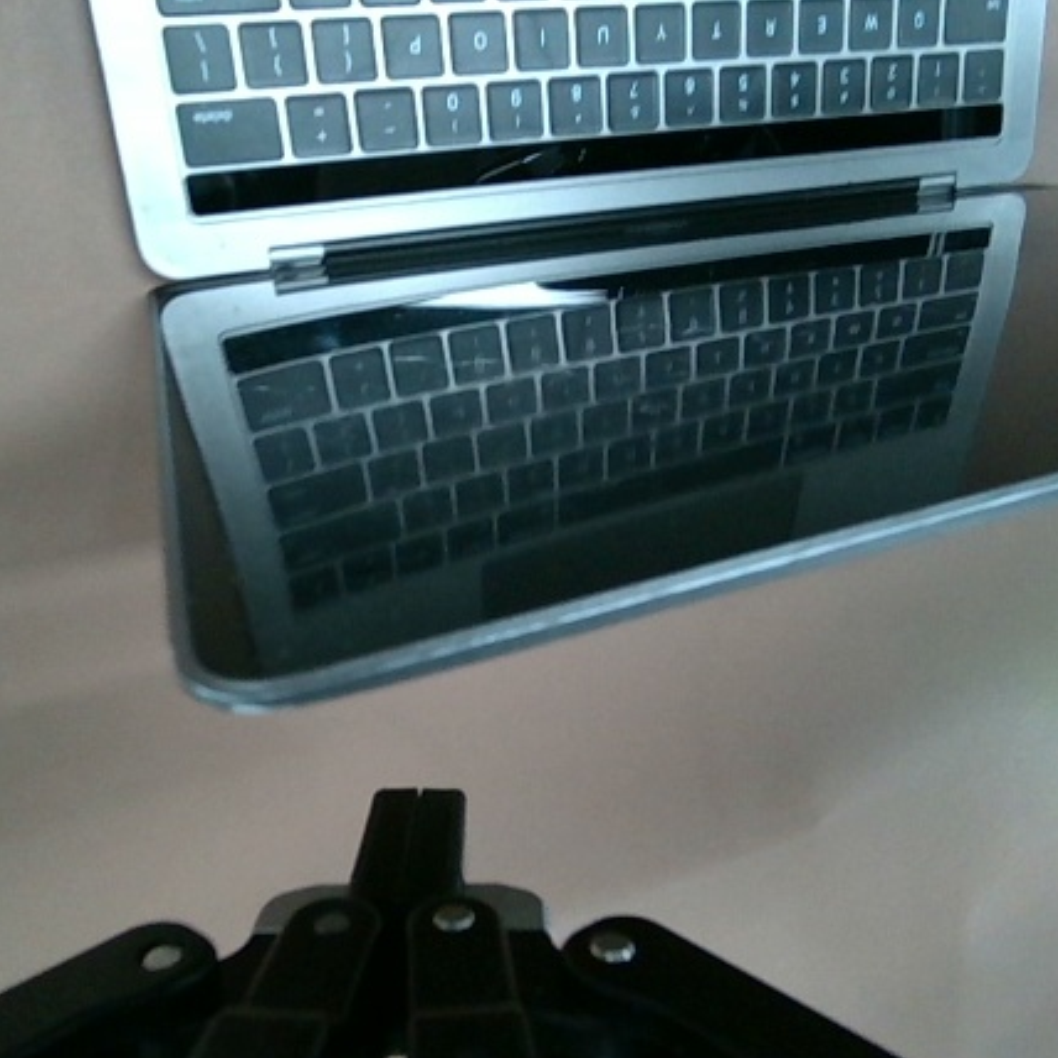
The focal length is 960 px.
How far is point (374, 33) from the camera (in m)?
0.257
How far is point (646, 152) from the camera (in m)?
0.290
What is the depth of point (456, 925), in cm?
11.5
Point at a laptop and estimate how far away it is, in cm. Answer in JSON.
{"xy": [574, 223], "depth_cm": 29.0}
